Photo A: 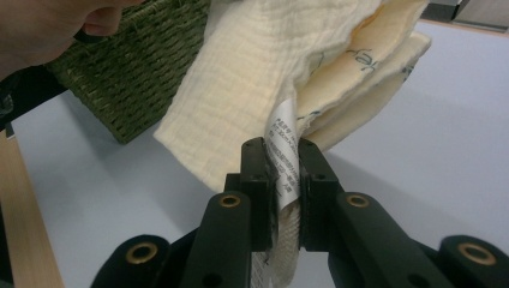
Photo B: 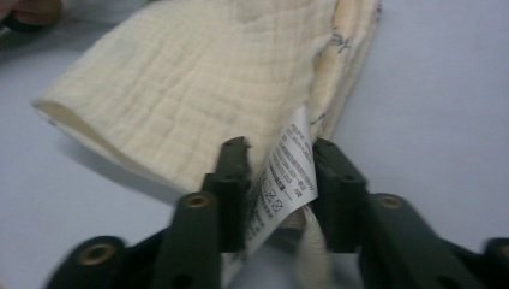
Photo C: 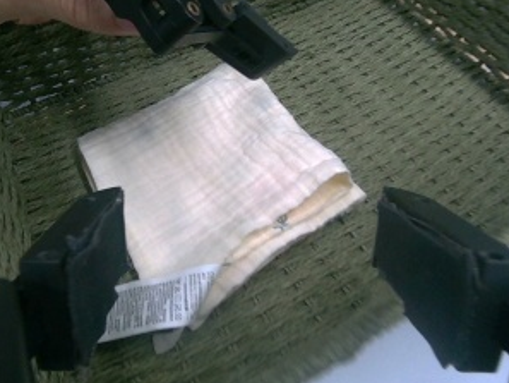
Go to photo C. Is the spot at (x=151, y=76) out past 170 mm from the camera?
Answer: yes
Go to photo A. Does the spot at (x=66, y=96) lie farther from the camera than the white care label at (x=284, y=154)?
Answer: yes
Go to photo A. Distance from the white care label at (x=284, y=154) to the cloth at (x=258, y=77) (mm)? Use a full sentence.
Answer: The straight-line distance between the cloth at (x=258, y=77) and the white care label at (x=284, y=154) is 74 mm.
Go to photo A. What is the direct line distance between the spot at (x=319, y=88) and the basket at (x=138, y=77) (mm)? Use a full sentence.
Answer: From the spot at (x=319, y=88) to the basket at (x=138, y=77) it is 243 mm.
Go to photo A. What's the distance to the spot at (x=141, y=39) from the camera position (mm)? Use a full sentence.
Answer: The spot at (x=141, y=39) lies at roughly 274 mm from the camera.
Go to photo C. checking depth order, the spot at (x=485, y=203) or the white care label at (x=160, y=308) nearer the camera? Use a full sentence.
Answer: In the comparison between the spot at (x=485, y=203) and the white care label at (x=160, y=308), the closer to the camera is the white care label at (x=160, y=308).
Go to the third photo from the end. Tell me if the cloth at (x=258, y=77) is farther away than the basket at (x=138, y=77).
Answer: no
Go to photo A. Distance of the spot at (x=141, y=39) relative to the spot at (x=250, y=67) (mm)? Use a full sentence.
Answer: The Euclidean distance from the spot at (x=250, y=67) to the spot at (x=141, y=39) measures 177 mm.
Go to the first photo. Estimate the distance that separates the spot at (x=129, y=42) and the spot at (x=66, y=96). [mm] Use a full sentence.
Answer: Measured point to point, the spot at (x=129, y=42) and the spot at (x=66, y=96) are 231 mm apart.
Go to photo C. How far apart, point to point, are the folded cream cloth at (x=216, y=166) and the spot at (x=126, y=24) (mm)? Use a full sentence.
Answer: Measured point to point, the folded cream cloth at (x=216, y=166) and the spot at (x=126, y=24) are 101 mm apart.
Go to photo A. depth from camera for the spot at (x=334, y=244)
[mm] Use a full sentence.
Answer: The depth of the spot at (x=334, y=244) is 70 mm.
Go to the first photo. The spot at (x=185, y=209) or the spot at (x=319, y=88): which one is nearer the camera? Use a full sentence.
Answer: Between the spot at (x=185, y=209) and the spot at (x=319, y=88), the one more in the foreground is the spot at (x=319, y=88).
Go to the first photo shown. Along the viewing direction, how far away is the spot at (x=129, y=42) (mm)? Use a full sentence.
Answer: Along the camera's viewing axis, the spot at (x=129, y=42) is 268 mm out.
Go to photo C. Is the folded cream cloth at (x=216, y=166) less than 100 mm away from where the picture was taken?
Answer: no
